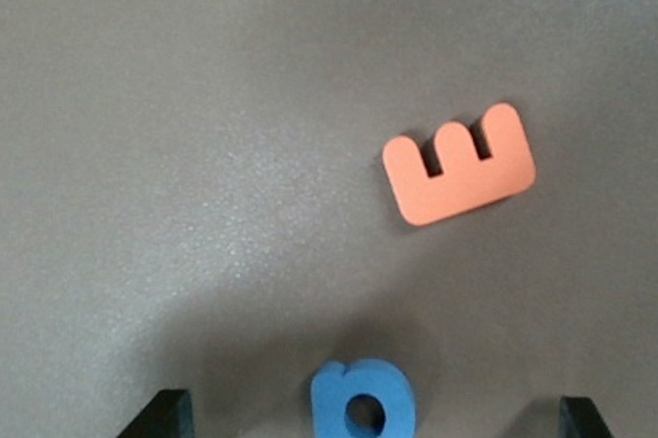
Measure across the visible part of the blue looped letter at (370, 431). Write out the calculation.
True size ≈ 2.4 cm
Opposite edges: (314, 434), (414, 429)
Size in pixels = √((414 − 314)² + (434 − 429)²) = 100 px
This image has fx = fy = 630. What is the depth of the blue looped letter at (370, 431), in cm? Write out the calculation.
Distance = focal length × true size ÷ size in pixels = 630 × 2.4 ÷ 100 = 15.1 cm
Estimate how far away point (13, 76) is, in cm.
14.5
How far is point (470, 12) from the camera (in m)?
0.145
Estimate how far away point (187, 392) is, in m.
0.147
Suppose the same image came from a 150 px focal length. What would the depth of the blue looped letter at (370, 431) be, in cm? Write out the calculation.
Distance = focal length × true size ÷ size in pixels = 150 × 2.4 ÷ 100 = 3.6 cm
